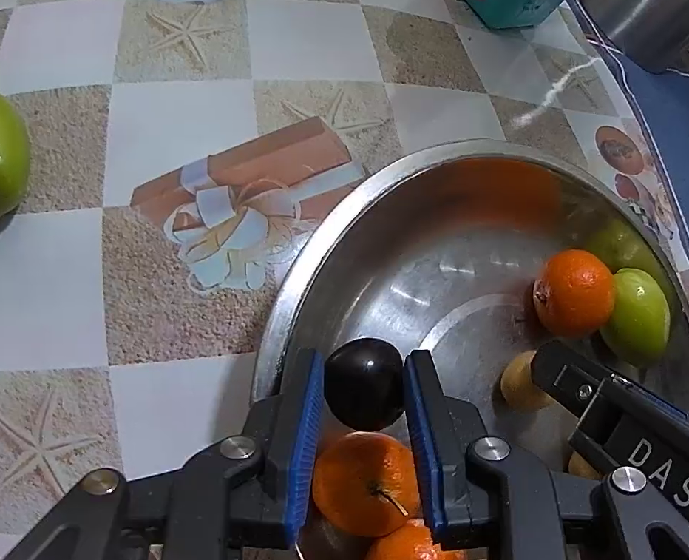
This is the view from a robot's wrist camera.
Along the camera's viewing axis, pixel (222, 467) is 77 mm out.
Pixel (54, 405) lies at roughly 135 mm from the camera.
The estimated distance from the dark plum @ (364, 383) to pixel (222, 467) is 54 mm.
